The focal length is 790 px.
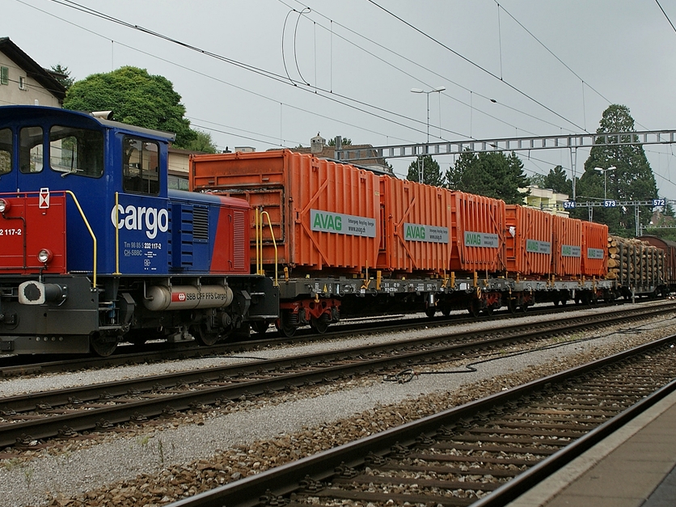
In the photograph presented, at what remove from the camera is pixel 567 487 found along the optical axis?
5135 millimetres

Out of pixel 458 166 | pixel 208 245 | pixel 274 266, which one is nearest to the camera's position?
pixel 208 245

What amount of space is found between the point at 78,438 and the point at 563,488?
167 inches

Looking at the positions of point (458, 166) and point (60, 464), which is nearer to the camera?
point (60, 464)

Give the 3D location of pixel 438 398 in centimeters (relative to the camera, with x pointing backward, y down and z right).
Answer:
(-938, 171, 119)

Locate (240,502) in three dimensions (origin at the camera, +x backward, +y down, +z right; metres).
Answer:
(-5.07, 1.60, -0.63)

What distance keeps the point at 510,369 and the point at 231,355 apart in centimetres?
452

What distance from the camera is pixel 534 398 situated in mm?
9374

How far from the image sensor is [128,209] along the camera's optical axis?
11.5 metres

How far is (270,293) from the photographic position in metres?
14.9

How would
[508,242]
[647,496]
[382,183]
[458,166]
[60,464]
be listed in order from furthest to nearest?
[458,166] → [508,242] → [382,183] → [60,464] → [647,496]

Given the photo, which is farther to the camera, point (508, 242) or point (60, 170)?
point (508, 242)

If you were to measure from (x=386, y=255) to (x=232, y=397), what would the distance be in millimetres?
10509

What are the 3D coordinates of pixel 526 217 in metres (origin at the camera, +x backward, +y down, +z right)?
(-27.43, -1.24, 6.52)

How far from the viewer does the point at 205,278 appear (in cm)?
1332

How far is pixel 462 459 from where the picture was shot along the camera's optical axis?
631 centimetres

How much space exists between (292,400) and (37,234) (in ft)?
14.8

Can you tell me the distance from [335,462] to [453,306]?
19.5 m

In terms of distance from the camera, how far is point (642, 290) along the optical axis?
132 feet

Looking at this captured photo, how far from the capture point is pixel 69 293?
1054cm

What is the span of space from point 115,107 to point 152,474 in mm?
52493

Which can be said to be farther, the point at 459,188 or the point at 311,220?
the point at 459,188

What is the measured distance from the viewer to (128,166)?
37.8 feet
